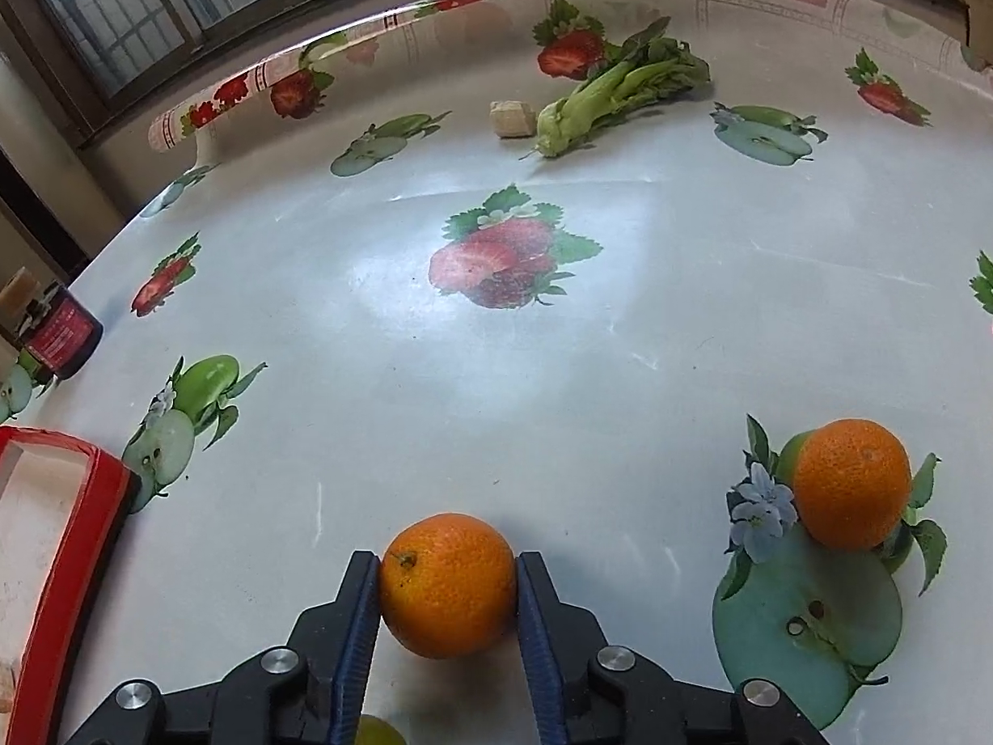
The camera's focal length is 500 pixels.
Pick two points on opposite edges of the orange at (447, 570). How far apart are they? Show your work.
Actual size ≈ 3.5 cm
Edge pixels: (445, 513), (451, 658)
Size in pixels = √((451 − 445)² + (658 − 513)²) = 145 px
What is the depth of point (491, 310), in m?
0.190
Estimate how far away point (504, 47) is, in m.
0.318
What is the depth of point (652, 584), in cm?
12.0
